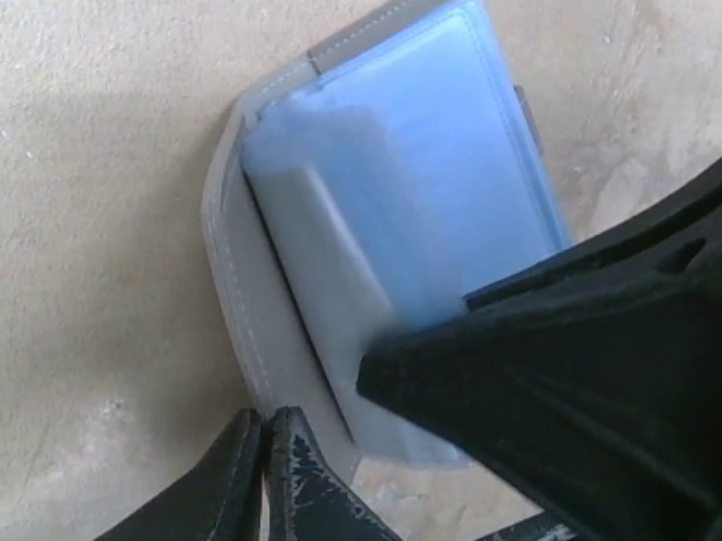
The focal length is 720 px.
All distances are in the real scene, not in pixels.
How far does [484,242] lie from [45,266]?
0.387ft

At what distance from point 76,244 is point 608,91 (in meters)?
0.20

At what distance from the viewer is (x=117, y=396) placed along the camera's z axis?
175 mm

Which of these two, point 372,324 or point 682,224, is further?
point 372,324

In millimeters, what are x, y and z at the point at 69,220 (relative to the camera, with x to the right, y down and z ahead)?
(-69, -12, 165)

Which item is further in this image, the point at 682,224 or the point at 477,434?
the point at 477,434

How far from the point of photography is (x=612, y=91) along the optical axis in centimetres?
27.8

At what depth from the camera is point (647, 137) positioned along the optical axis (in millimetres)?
294

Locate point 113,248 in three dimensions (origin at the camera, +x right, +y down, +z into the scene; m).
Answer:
(-0.060, -0.005, 0.172)

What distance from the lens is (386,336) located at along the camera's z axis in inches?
6.73

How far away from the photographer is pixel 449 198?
202 mm

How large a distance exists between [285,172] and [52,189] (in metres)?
0.05

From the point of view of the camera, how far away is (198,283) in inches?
7.30

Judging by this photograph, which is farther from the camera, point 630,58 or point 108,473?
point 630,58

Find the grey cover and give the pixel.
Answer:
[235, 252]

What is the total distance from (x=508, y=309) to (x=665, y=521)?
0.05m

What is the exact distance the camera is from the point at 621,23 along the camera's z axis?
27.8 centimetres

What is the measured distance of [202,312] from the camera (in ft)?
0.61
